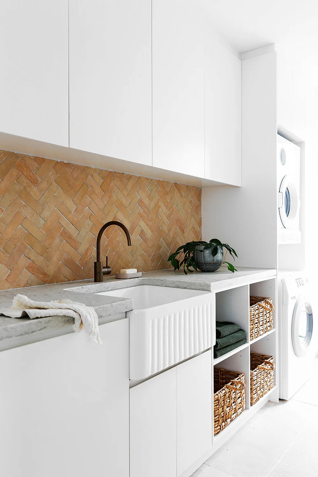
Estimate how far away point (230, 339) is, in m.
2.006
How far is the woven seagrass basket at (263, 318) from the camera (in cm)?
240.8
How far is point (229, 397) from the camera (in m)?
2.059
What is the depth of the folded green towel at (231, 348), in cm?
198.6
